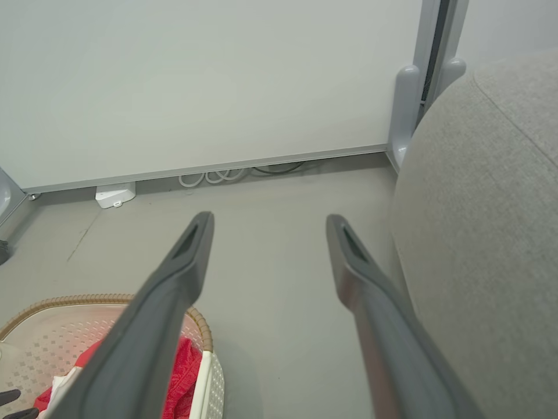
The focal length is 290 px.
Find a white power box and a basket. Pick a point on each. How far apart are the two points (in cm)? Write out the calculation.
White power box: at (115, 195), depth ≈ 73.0 cm
Basket: at (94, 301), depth ≈ 36.7 cm
Difference in the image plane ≈ 22.9 cm
Depth difference = 73.0 − 36.7 = 36.3 cm
Straight-line distance = √(difference in the image plane² + depth difference²) = √(22.9² + 36.3²) = 42.9 cm
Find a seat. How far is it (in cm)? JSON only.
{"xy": [529, 204], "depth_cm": 16.6}
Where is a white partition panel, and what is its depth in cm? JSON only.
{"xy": [163, 87], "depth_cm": 53.4}
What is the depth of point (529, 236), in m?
0.16
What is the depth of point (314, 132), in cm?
60.3
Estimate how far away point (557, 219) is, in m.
0.15
